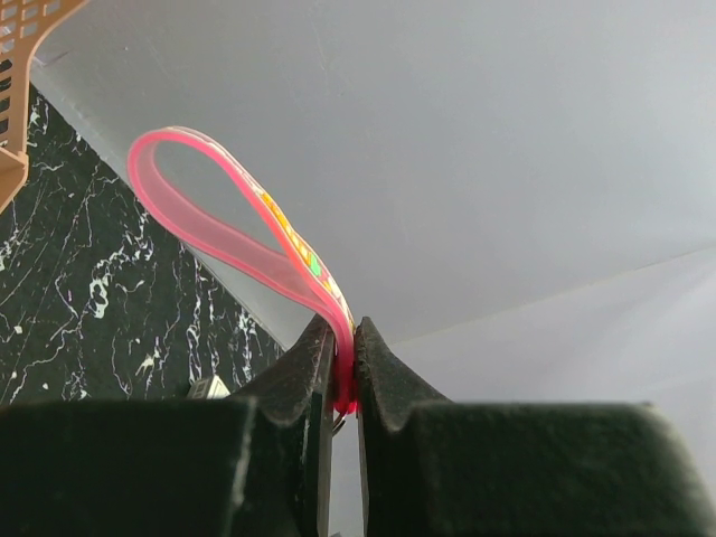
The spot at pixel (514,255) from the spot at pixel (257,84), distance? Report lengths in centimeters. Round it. 54
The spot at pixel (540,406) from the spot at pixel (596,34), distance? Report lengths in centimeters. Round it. 64
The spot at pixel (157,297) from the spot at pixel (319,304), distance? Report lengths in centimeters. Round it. 46
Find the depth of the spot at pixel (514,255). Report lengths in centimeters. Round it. 81
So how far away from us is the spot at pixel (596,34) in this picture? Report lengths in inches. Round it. 21
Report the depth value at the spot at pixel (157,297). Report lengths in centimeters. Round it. 53
